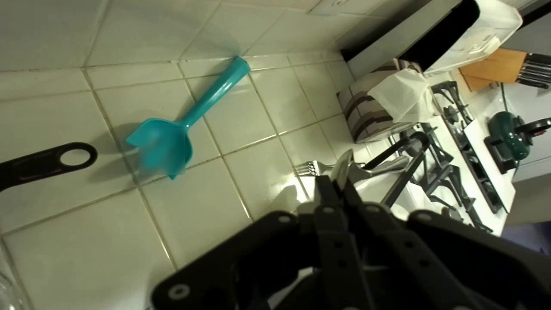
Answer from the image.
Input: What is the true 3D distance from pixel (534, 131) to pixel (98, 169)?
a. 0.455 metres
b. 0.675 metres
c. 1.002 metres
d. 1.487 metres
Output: d. 1.487 metres
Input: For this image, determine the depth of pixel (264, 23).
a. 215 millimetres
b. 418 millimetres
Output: b. 418 millimetres
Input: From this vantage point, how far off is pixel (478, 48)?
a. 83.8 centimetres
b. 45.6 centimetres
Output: a. 83.8 centimetres
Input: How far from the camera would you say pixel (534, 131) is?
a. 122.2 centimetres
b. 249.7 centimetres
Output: a. 122.2 centimetres
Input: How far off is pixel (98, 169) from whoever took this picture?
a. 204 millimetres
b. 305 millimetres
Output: b. 305 millimetres
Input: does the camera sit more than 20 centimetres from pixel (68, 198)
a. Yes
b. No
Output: a. Yes
